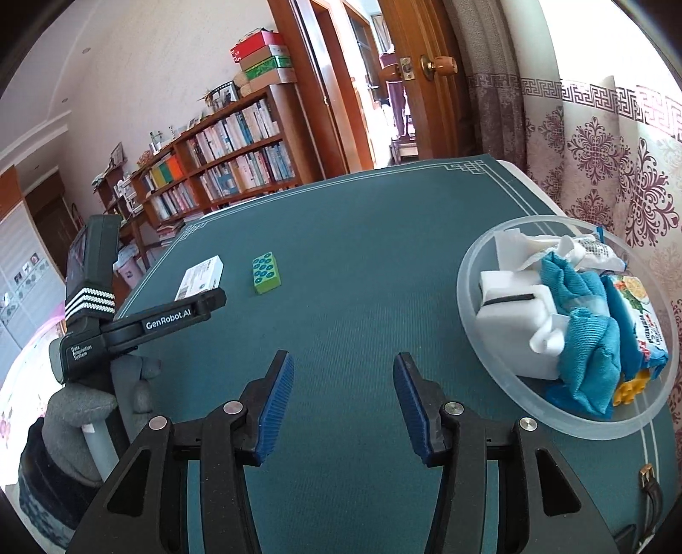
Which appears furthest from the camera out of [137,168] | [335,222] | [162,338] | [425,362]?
[137,168]

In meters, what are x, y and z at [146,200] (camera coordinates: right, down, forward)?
(-1.666, -0.750, 1.693)

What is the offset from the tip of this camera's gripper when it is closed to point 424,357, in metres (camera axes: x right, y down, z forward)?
(0.061, 0.016, 0.057)

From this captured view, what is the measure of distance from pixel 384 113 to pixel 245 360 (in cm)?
306.4

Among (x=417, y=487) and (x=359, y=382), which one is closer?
(x=417, y=487)

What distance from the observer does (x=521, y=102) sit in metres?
0.475

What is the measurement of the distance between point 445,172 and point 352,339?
0.370 meters

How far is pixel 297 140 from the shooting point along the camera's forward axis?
1153mm

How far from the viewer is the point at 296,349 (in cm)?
22.6

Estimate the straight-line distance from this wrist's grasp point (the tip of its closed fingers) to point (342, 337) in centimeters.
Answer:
9.4

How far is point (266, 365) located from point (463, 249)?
23.1 centimetres

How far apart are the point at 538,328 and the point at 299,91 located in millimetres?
1463

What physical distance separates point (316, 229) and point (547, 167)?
652 millimetres

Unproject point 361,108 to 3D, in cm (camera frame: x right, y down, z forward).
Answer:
(18.4, -169.0, 203.6)

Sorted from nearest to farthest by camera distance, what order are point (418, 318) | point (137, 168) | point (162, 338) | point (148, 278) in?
point (418, 318) < point (162, 338) < point (148, 278) < point (137, 168)

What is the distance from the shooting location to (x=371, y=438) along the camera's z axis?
15.2cm

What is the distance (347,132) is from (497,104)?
3.191ft

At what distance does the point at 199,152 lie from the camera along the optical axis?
4.330 ft

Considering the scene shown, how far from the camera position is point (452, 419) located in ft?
0.226

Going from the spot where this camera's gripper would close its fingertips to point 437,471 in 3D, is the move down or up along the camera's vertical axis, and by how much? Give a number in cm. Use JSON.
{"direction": "down", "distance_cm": 7.4}

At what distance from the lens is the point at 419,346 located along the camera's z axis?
19.5cm

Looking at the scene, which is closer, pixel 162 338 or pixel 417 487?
pixel 417 487

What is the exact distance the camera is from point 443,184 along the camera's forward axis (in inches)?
15.18

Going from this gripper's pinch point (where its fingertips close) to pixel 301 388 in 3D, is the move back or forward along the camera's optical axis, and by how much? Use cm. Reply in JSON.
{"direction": "forward", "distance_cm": 6.7}

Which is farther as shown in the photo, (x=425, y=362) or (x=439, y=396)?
(x=425, y=362)

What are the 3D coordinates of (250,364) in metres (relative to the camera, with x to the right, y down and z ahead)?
(-0.084, 0.071, 0.227)

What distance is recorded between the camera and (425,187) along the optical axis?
390mm
